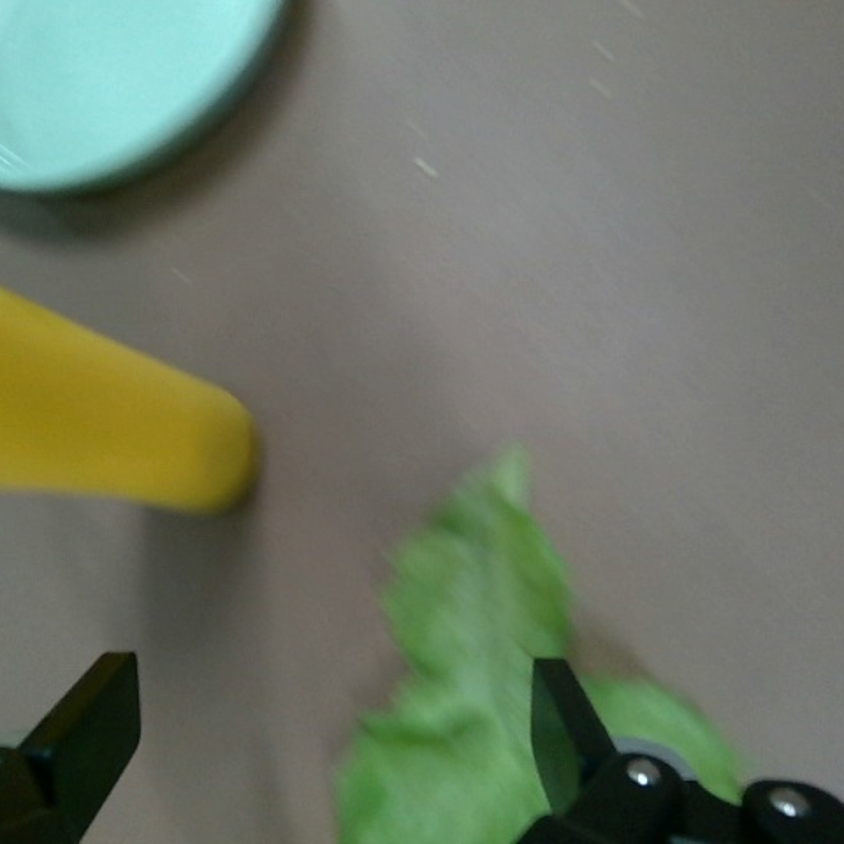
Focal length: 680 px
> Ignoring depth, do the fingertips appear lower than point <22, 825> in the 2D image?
No.
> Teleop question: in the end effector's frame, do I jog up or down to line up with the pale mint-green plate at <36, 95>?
In the gripper frame, pointing straight at the pale mint-green plate at <36, 95> requires the gripper to move up.
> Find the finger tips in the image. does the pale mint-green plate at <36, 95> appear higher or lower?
The pale mint-green plate at <36, 95> is higher in the image.
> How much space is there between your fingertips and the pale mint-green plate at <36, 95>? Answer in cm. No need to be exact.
About 31 centimeters from the pale mint-green plate at <36, 95>.
